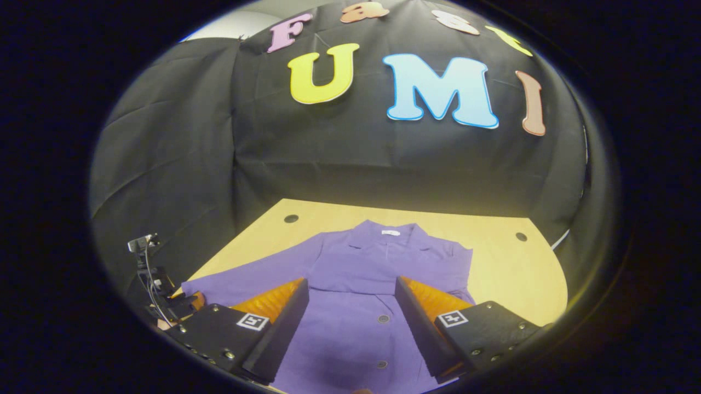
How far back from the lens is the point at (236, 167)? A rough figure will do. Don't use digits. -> eight hundred seventeen millimetres
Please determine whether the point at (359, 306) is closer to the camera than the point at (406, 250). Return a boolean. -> true
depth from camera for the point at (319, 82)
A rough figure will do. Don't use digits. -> five hundred five millimetres
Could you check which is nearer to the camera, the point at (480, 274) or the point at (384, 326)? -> the point at (384, 326)
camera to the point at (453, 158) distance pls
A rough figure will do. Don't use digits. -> four hundred seventy-five millimetres
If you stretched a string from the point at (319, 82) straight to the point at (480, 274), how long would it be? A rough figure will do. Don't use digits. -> eight hundred fifty-two millimetres
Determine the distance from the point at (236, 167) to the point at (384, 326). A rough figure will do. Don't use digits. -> one thousand twenty-nine millimetres
